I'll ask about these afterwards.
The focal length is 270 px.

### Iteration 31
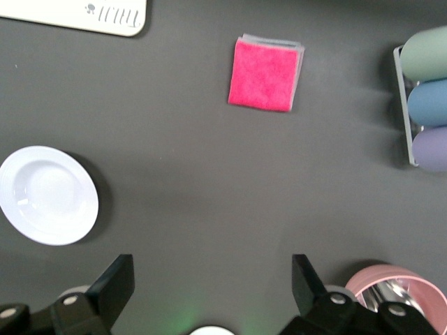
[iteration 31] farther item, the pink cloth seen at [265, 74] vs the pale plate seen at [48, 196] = pale plate

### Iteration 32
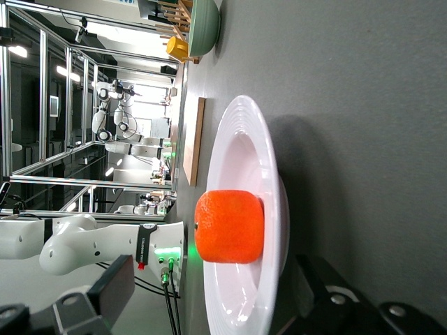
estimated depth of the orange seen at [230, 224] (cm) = 21.5

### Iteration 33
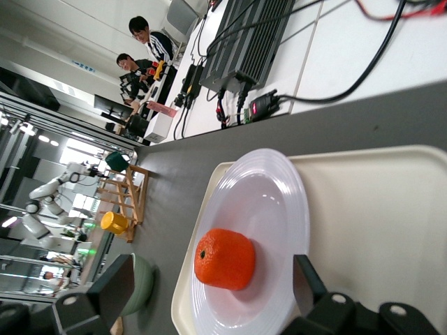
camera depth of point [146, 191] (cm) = 105.8

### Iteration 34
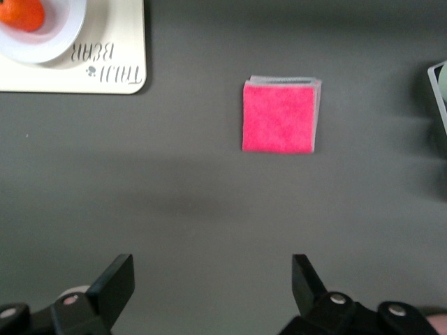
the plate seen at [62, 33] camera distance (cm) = 47.0
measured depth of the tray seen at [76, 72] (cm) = 49.2
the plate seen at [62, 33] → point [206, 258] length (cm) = 49.1
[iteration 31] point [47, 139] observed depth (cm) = 57.1
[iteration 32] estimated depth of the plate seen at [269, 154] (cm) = 14.4
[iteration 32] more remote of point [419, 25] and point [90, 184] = point [90, 184]
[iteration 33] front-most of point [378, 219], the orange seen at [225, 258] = point [378, 219]
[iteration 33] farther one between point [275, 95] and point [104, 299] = point [275, 95]
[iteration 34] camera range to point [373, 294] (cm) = 51.0
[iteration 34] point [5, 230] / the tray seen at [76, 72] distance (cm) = 39.4
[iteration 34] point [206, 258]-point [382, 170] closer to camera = point [382, 170]
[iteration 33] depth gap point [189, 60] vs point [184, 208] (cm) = 63.0
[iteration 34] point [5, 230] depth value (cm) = 59.3
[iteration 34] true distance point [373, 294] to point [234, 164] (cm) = 36.4
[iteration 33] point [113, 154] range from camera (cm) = 111.6
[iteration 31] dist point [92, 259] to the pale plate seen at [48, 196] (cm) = 17.8
